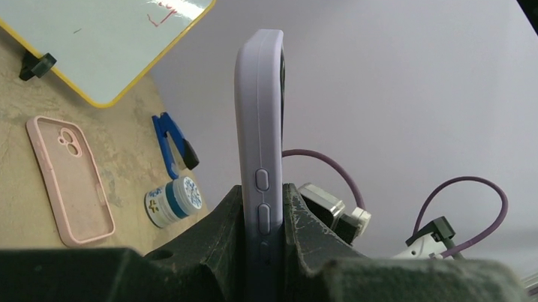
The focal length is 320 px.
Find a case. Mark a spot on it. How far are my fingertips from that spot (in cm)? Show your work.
Where the fingertips would meet: pixel (266, 190), depth ≈ 14.8 cm
Case: pixel (73, 185), depth ≈ 36.7 cm
Forward = object depth - fingertip depth = 36.7 - 14.8 = 21.9 cm
Right of the fingertips ≈ -23.3 cm
Down from the fingertips ≈ 3.2 cm
Distance = √(forward² + right² + down²) = √(21.9² + (-23.3)² + 3.2²) = 32.1 cm
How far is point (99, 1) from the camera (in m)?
0.411
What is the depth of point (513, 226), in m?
0.764
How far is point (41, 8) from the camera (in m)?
0.366
